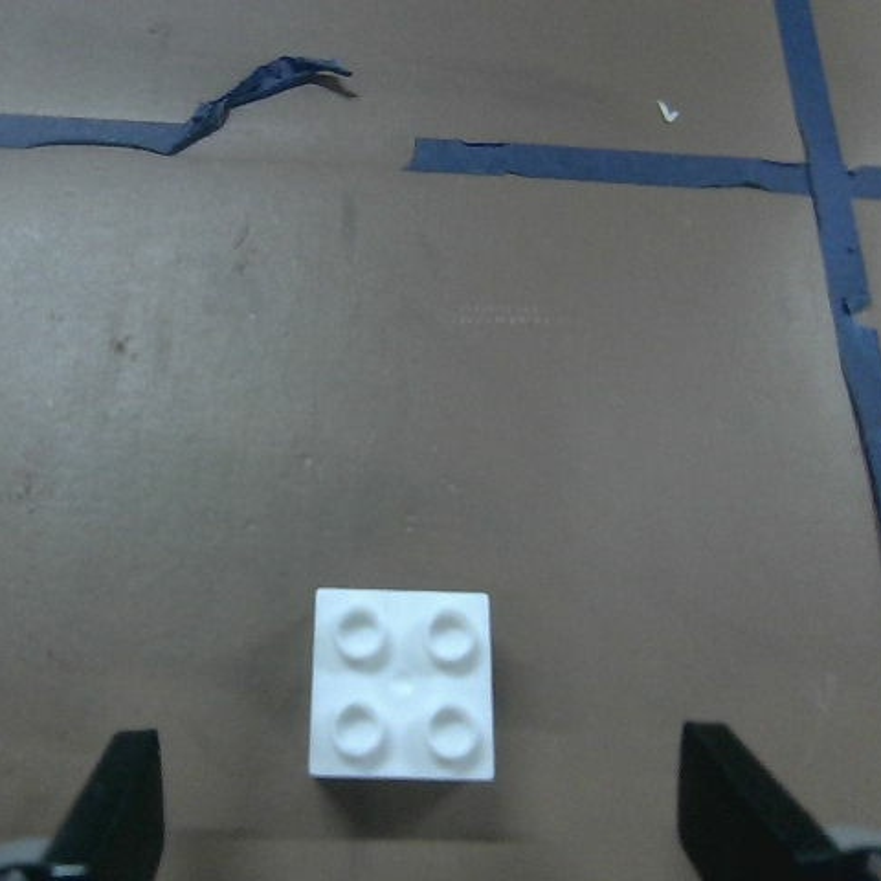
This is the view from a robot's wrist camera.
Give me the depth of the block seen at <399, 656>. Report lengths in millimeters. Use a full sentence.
The estimated depth of the block seen at <399, 656> from the camera is 152 millimeters.
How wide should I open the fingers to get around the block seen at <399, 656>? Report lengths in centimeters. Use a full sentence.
The block seen at <399, 656> is roughly 3.1 centimeters across.
